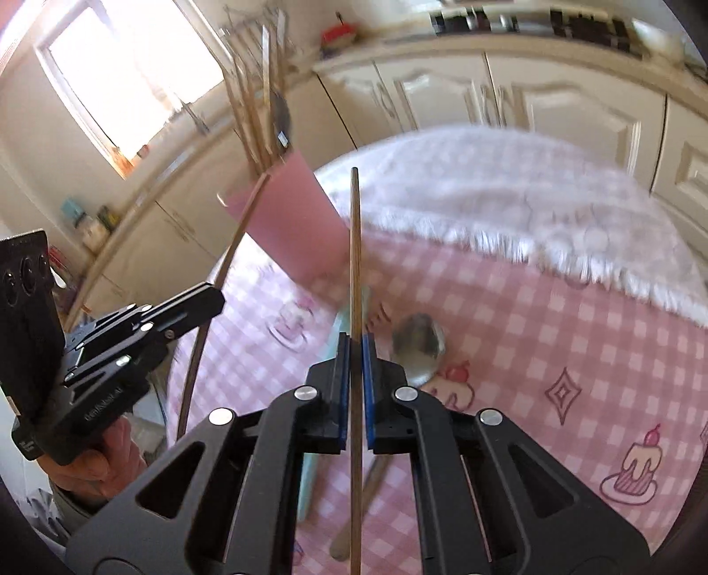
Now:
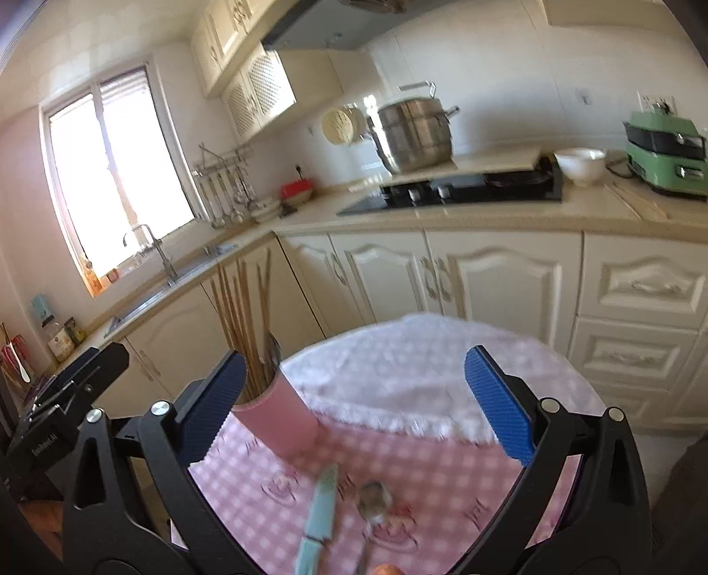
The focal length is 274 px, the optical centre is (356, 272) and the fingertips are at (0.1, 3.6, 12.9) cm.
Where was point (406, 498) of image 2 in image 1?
[464, 349]
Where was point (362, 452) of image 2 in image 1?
[406, 272]
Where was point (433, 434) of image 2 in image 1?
[507, 252]
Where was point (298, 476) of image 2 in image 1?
[314, 307]
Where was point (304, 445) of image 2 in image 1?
[328, 263]
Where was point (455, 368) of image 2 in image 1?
[533, 176]
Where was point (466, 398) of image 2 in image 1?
[551, 213]
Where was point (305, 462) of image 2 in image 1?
[326, 287]
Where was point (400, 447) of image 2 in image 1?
[460, 267]
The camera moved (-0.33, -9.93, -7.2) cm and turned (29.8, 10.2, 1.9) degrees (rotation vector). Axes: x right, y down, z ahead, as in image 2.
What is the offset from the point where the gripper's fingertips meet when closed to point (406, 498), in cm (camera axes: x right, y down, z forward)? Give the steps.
In image 1: (464, 349)
Lens distortion: too large to triangulate
Depth ≈ 19.9 cm
Right of the camera ≈ 4.9 cm
Down from the camera ≈ 22.4 cm
From the fingertips = (right, down, depth) - fingertips = (4.9, 22.4, 19.9) - (0.1, 3.6, 12.9) = (4.8, 18.8, 7.0) cm
Between the fingers? no
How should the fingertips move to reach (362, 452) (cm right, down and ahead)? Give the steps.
In image 1: (406, 272)
Lens distortion: too large to triangulate
Depth ≈ 26.7 cm
Right of the camera ≈ 0.7 cm
Down from the camera ≈ 20.9 cm
From the fingertips = (right, down, depth) - fingertips = (0.7, 20.9, 26.7) - (0.1, 3.6, 12.9) = (0.6, 17.3, 13.8) cm
Between the fingers? no
